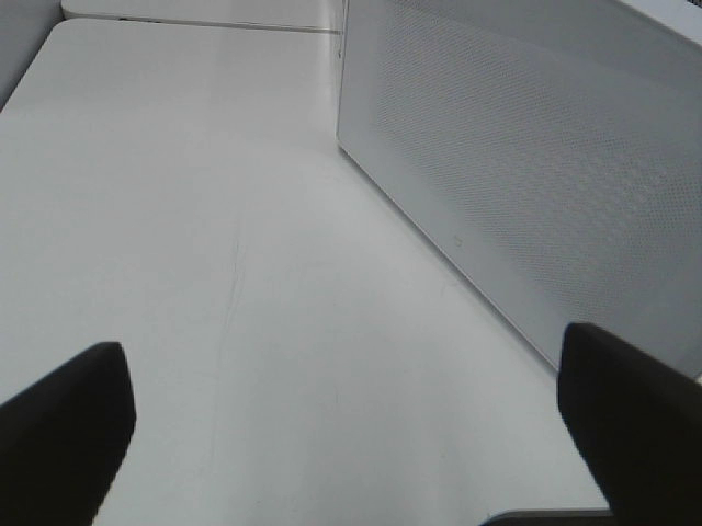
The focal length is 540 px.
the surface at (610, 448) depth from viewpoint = 10 cm
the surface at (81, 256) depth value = 45 cm
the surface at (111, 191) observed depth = 50 cm
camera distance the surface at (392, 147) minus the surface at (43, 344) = 8 cm
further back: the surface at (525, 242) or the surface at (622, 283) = The surface at (525, 242)
